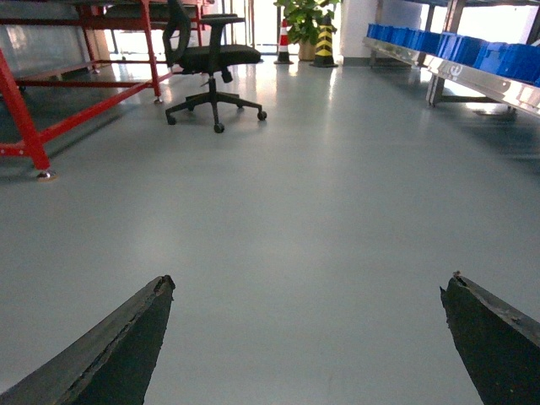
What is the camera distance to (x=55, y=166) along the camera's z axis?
5.345 ft

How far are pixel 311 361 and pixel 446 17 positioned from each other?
259.8 cm

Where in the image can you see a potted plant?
(304,22)

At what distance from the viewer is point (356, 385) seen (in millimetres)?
693

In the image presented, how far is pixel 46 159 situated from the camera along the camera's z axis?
4.908 feet

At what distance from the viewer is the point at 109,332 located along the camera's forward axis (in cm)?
7.6

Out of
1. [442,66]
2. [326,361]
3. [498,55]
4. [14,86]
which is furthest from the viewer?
[442,66]

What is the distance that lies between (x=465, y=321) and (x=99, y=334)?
3.56 inches

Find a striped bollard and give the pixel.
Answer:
(325, 38)

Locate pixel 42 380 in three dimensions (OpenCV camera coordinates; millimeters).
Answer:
(-44, 33, 64)

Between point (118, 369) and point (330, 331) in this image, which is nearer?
point (118, 369)

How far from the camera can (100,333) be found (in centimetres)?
7.6

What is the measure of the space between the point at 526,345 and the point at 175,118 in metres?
2.342

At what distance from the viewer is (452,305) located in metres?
0.095

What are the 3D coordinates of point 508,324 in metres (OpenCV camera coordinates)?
(0.052, 0.025, 0.075)

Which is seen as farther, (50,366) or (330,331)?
(330,331)

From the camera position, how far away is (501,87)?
1.593 m

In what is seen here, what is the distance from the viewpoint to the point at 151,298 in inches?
3.50
